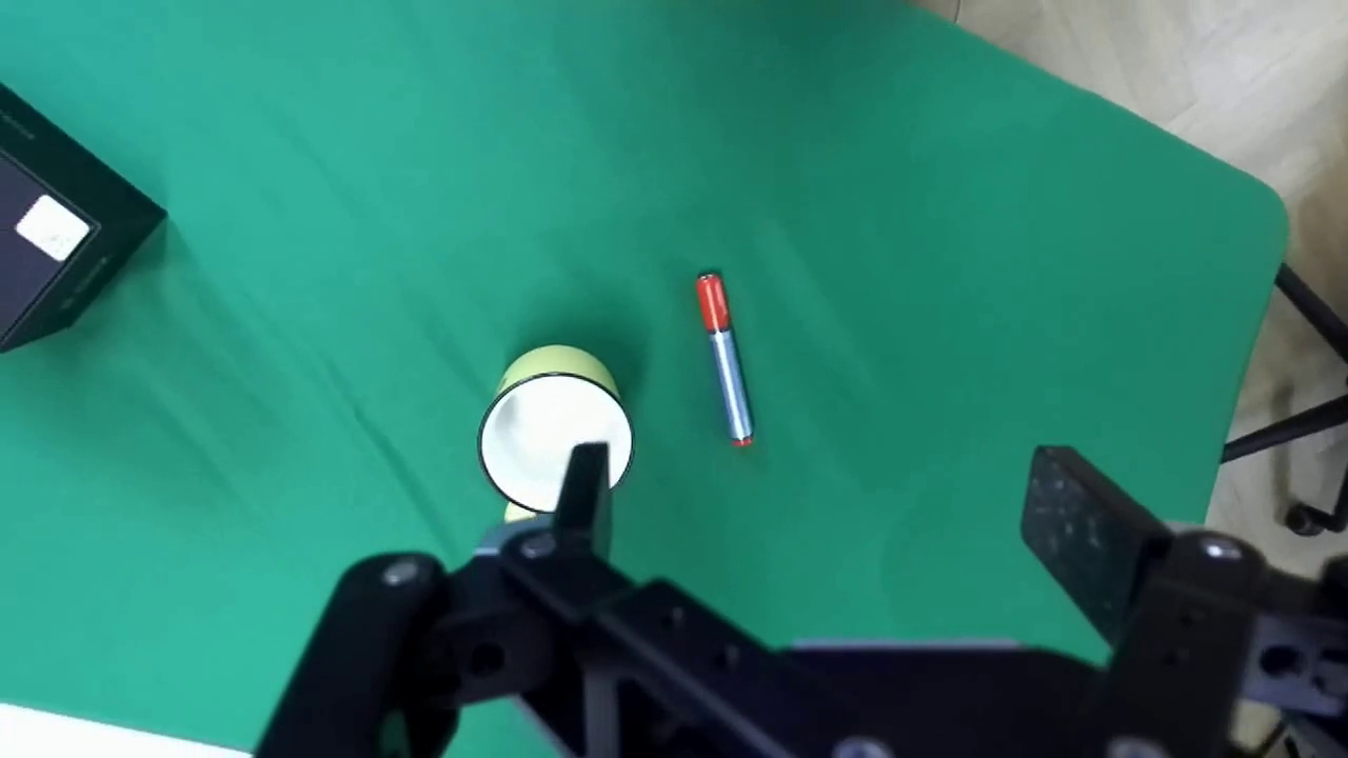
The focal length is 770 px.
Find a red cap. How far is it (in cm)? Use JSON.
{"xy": [709, 282], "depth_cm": 53.3}
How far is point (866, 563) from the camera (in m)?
0.641
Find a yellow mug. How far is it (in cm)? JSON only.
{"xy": [554, 409], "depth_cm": 55.4}
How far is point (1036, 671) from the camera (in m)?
0.092
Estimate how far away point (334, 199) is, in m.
0.492
